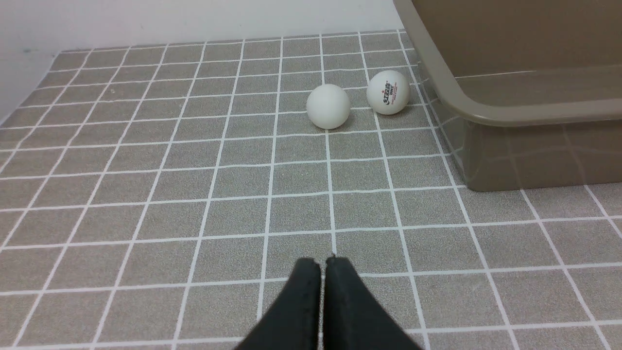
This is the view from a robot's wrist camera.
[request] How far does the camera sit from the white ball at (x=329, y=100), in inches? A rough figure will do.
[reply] 15 in.
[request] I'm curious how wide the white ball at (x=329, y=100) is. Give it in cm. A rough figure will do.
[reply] 4 cm.
